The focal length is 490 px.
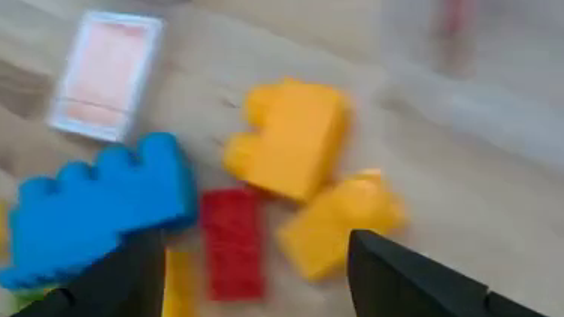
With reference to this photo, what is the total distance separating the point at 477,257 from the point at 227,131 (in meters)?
0.159

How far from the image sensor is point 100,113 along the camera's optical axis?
12.64 inches

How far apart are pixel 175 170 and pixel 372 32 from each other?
0.481ft

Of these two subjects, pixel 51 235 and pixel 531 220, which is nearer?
pixel 531 220

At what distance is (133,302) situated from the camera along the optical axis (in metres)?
0.076

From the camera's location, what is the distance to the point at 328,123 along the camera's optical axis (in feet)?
0.880

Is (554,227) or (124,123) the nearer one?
(554,227)

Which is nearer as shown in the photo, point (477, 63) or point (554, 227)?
point (554, 227)

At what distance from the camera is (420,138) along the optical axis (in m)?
0.287

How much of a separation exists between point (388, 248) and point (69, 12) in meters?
0.362

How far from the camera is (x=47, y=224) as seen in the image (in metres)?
0.298

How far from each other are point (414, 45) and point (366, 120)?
0.053 m

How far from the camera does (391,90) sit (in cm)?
29.8

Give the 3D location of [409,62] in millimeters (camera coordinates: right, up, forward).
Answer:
(73, 56, 299)

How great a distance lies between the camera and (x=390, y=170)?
287 mm

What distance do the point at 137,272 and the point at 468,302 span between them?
2.00 inches

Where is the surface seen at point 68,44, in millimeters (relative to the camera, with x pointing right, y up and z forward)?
(-168, 90, 367)

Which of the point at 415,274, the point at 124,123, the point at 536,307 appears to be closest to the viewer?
the point at 415,274

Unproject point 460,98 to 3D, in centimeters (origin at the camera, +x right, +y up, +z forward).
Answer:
(9.8, 3.3, 28.8)

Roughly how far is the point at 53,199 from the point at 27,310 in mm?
263

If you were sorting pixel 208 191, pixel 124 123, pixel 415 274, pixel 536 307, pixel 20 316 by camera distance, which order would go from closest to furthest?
pixel 20 316
pixel 415 274
pixel 536 307
pixel 208 191
pixel 124 123

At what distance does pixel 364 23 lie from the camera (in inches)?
12.29

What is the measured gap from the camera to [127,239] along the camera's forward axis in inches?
11.41
